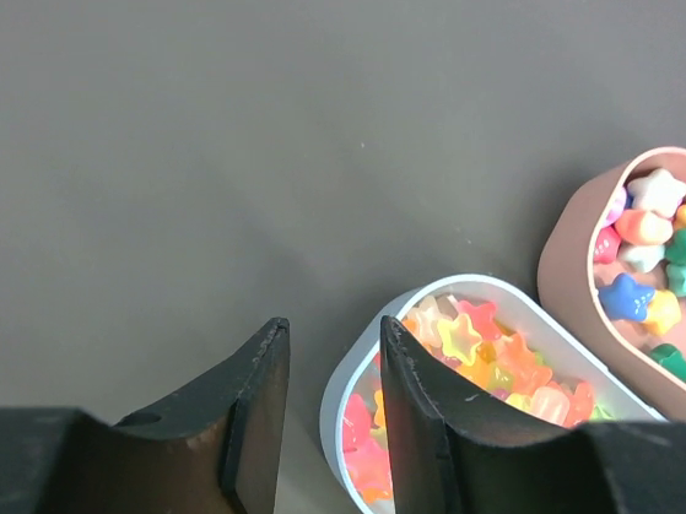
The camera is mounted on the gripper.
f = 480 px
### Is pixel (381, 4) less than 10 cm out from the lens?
no

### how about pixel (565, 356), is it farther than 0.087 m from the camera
yes

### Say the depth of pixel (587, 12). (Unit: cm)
27.9 cm

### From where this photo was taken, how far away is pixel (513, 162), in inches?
9.8 in

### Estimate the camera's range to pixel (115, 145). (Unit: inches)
8.0 in

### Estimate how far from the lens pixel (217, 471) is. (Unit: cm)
5.9 cm

